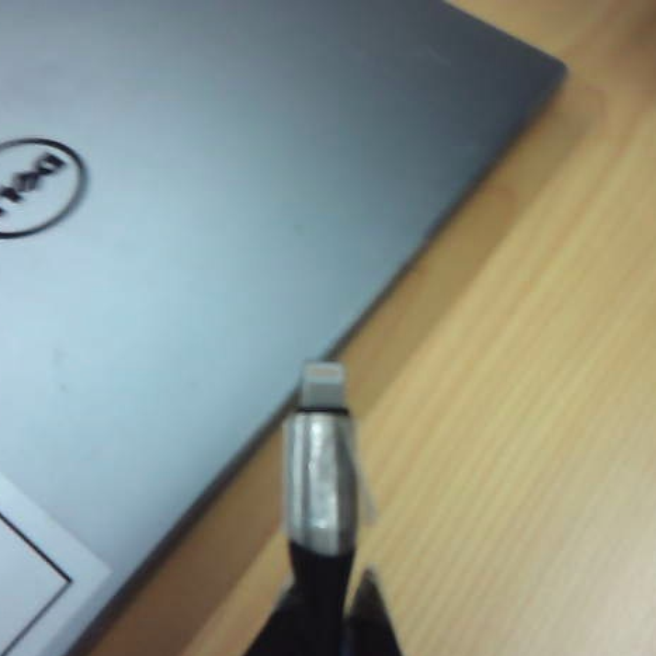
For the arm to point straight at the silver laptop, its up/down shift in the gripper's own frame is 0.9 in up.
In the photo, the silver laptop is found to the left of the gripper.
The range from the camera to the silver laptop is 8.1 in.
